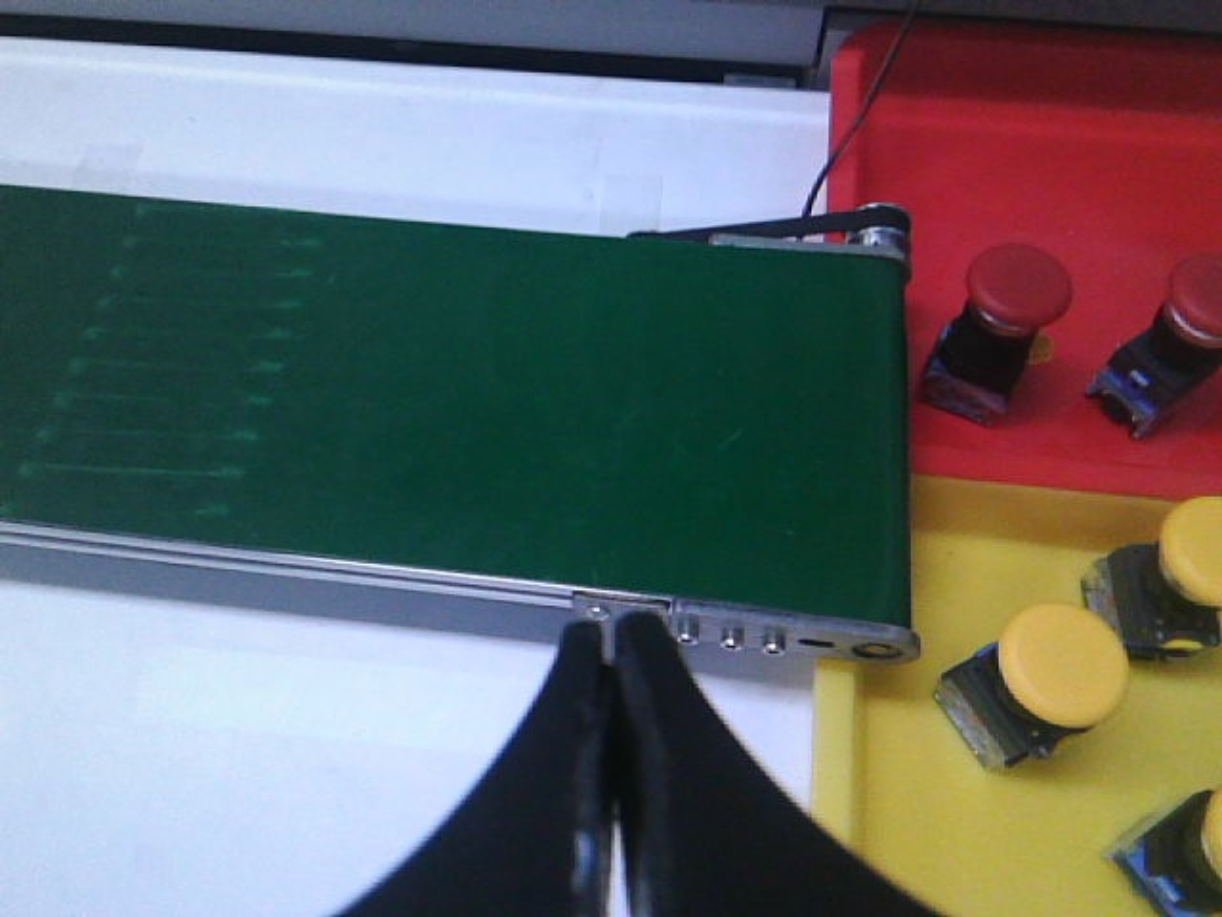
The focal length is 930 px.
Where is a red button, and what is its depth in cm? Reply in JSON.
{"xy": [1020, 287], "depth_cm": 34.7}
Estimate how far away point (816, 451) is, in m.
0.329
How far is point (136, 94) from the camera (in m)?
0.535
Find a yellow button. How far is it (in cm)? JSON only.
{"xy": [1062, 660], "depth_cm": 28.3}
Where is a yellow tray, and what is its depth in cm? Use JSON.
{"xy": [982, 841], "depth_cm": 32.8}
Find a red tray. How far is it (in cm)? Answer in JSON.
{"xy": [1072, 142], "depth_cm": 48.2}
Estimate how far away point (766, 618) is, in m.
0.301
